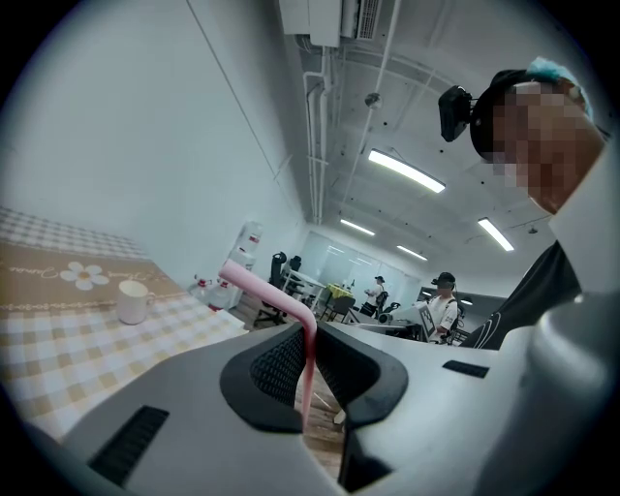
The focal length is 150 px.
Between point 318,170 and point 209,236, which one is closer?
point 209,236

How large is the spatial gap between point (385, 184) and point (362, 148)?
1.786m

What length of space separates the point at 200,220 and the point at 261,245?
4.974 ft

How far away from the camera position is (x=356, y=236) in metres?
5.021

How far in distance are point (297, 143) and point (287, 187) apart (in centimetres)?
84.9

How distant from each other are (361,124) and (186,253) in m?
3.175

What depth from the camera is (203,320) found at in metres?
0.430

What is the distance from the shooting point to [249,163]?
4.960 feet

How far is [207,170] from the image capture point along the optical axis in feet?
3.426

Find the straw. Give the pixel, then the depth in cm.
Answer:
(271,292), 7.4 cm

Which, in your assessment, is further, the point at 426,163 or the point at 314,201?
the point at 314,201

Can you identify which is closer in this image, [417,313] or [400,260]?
[417,313]

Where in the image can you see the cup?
[135, 301]

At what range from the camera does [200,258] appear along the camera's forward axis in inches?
54.31

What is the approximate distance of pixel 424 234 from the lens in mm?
4391

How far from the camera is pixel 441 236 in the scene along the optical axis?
3.901 metres

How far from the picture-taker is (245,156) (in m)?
1.398

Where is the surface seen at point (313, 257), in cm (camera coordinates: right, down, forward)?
(15.9, 23.8, 503.6)

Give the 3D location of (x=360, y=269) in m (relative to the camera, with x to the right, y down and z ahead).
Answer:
(1.815, 0.680, 4.915)
